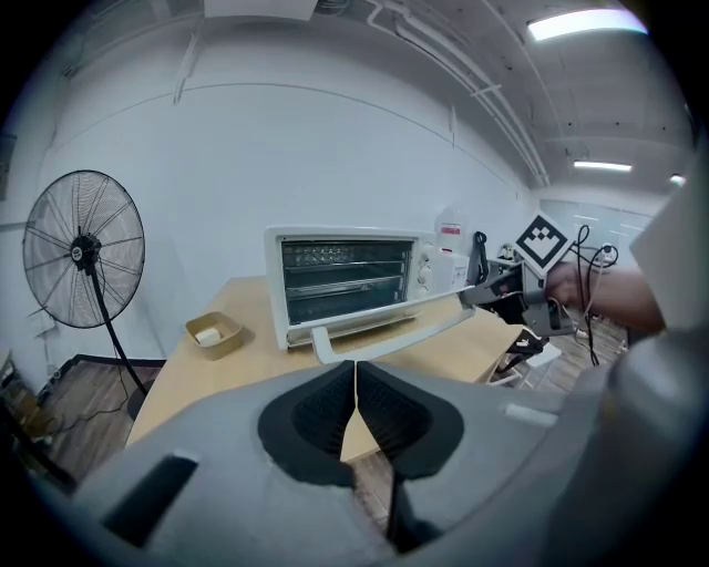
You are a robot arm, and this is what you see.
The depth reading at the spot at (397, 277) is 45.8 cm.
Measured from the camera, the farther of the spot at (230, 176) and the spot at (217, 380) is the spot at (230, 176).
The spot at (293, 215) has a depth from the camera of 106.5 cm.
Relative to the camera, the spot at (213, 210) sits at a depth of 83.7 cm.
